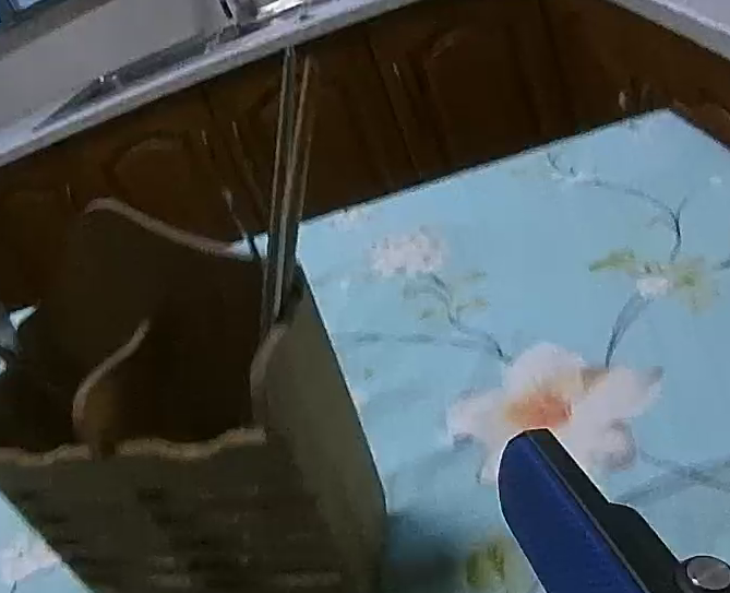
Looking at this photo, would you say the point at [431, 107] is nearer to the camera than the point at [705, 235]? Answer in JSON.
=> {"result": false}
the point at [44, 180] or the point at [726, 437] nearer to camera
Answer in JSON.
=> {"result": "point at [726, 437]"}
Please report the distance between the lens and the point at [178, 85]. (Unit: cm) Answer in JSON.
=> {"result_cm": 118.8}
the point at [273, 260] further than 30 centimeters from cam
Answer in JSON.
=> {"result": false}
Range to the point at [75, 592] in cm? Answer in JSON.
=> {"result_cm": 29.5}
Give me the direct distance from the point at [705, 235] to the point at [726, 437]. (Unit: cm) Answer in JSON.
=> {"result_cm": 15.4}
